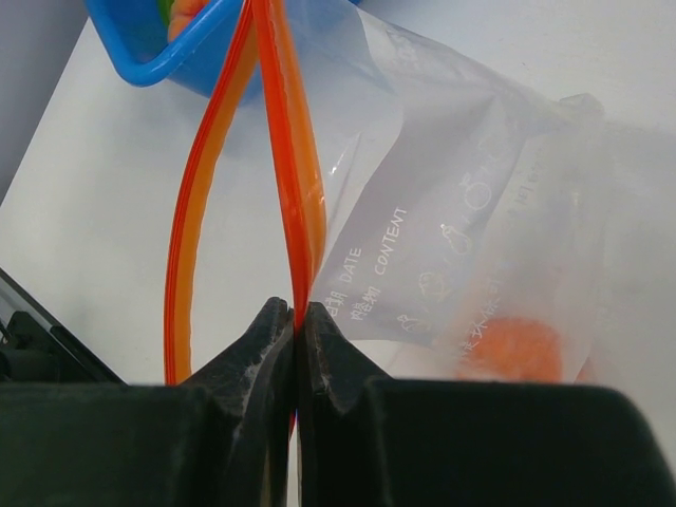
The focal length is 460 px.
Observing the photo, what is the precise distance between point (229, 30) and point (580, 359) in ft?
1.142

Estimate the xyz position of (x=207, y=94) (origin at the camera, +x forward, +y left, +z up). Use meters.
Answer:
(0.412, 0.121, 0.147)

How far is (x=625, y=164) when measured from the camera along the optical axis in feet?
1.058

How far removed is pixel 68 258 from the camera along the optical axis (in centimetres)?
52.0

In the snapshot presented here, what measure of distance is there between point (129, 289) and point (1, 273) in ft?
0.775

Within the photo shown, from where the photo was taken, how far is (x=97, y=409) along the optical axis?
0.032 meters

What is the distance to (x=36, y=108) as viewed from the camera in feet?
2.008

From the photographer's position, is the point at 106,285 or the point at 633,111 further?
the point at 106,285

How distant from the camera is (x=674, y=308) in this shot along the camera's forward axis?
0.980ft

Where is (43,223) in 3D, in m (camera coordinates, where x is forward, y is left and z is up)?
(0.550, 0.375, 0.038)

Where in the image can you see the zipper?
(292,158)

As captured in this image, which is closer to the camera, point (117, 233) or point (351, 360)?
point (351, 360)

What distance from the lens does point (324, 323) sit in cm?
12.1

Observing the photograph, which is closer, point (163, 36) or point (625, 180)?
point (625, 180)

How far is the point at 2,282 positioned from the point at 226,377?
62.5 cm

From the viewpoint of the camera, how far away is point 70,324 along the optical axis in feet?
1.639

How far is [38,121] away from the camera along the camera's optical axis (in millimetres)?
622

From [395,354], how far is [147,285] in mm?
273
